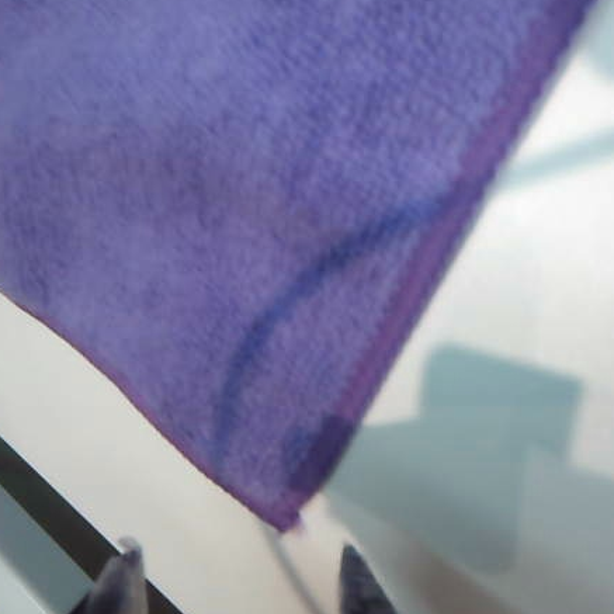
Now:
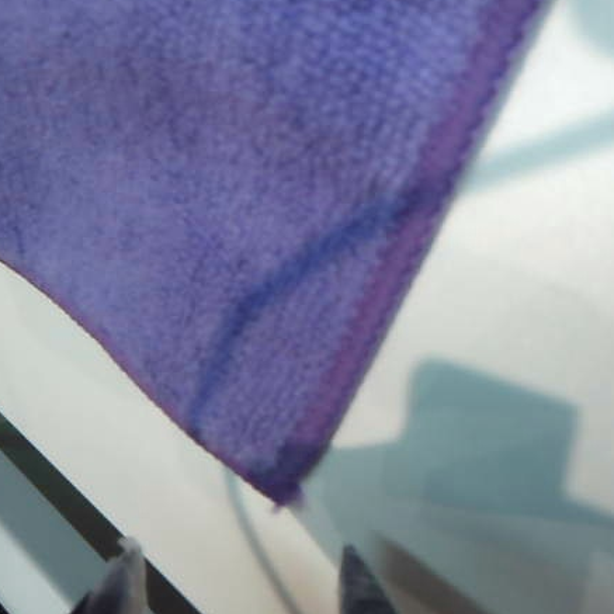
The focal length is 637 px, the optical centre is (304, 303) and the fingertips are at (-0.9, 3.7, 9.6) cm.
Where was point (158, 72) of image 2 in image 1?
[194, 172]
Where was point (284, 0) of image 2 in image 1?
[308, 134]
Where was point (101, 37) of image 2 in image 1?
[146, 140]
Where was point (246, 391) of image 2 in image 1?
[256, 433]
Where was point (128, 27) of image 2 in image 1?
[171, 136]
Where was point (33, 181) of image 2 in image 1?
[64, 245]
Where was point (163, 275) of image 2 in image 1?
[183, 332]
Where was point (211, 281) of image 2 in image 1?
[228, 339]
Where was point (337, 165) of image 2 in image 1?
[345, 254]
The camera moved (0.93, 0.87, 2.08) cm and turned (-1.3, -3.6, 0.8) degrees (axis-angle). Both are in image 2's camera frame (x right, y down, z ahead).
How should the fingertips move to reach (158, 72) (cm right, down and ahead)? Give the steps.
Same point in image 1: (194, 172)
Lens distortion: small
Without the rotation = (194, 172) rotated by (1.3, 3.6, -0.8) degrees = (232, 159)
Parallax in y = 159 − 72 = 87 px
Pixels from centre = 159 − 303 = -144 px
Depth = (focal length × move down − pixels from centre × move ahead) / parallax = (637 × 0.87 − (-144) × 2.08) / 87 = (554.19 − (-299.52)) / 87 = 853.71 / 87 = 9.8 cm
Right of the camera = (x − centre x) × depth / focal length = (158 − 304) × 9.8 / 637 = -2.2 cm
Down from the camera = (y − centre y) × depth / focal length = (72 − 303) × 9.8 / 637 = -3.6 cm
Offset = (right, down, depth) − fingertips = (-2.2, -3.6, 9.8) − (-0.9, 3.7, 9.6) = (-1.3, -7.3, 0.2) cm
Between the fingers? no
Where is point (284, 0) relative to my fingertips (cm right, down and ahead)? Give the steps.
Same point in image 1: (308, 134)
Lens distortion: small
Without the rotation = (308, 134) rotated by (1.3, 3.6, -0.8) degrees = (346, 118)
Parallax in y = 118 − 0 = 118 px
Pixels from centre = 118 − 303 = -185 px
Depth = (focal length × move down − pixels from centre × move ahead) / parallax = (637 × 0.87 − (-185) × 2.08) / 118 = (554.19 − (-384.8)) / 118 = 938.99 / 118 = 8.0 cm
Right of the camera = (x − centre x) × depth / focal length = (284 − 304) × 8.0 / 637 = -0.3 cm
Down from the camera = (y − centre y) × depth / focal length = (0 − 303) × 8.0 / 637 = -3.8 cm
Offset = (right, down, depth) − fingertips = (-0.3, -3.8, 8.0) − (-0.9, 3.7, 9.6) = (0.6, -7.5, -1.6) cm
Between the fingers? no
